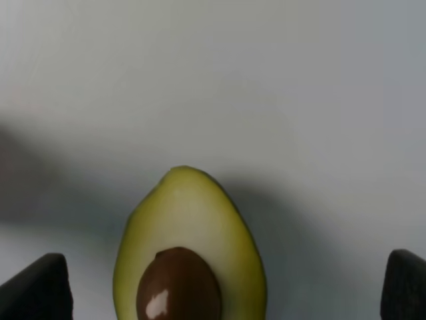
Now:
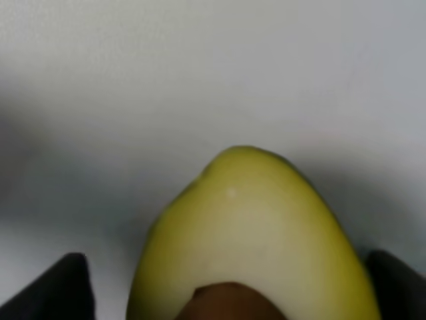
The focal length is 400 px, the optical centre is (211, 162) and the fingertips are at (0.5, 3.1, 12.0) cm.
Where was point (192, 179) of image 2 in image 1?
[153, 186]
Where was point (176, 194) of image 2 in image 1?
[144, 196]
